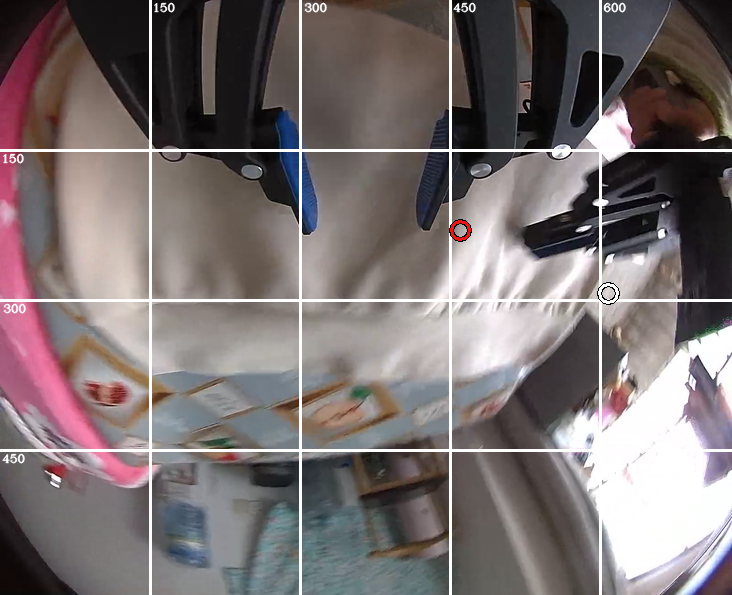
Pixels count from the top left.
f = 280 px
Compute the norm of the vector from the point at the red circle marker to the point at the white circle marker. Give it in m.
1.78 m.

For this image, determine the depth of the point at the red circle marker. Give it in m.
0.16 m.

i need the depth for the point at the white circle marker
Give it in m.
1.26 m.

